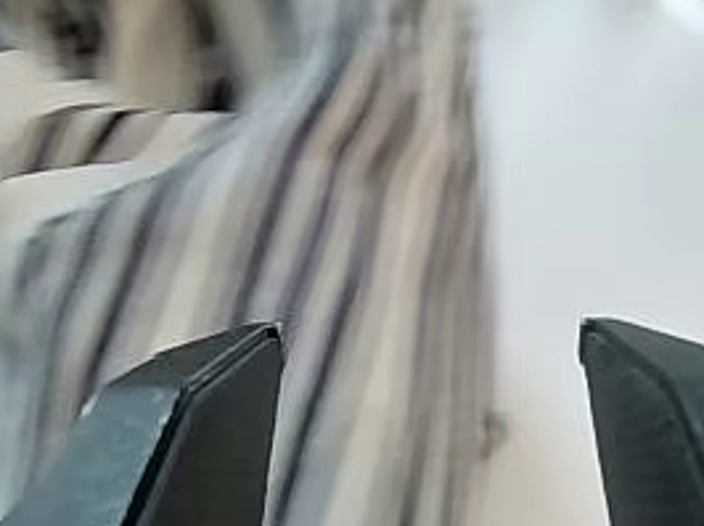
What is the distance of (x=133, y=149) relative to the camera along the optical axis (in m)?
0.20

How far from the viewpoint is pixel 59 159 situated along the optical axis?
20.1cm

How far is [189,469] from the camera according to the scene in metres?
0.07

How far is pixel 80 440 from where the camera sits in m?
0.07

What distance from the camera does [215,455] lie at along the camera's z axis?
0.254 ft

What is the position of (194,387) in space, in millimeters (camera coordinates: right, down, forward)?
(-15, 12, 77)

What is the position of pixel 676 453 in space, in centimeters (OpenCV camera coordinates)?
(2.8, 1.6, 6.6)

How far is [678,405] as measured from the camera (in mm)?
69

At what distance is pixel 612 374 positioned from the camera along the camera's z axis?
0.282ft

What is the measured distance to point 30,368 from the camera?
15.5 cm

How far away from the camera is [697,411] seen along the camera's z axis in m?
0.07
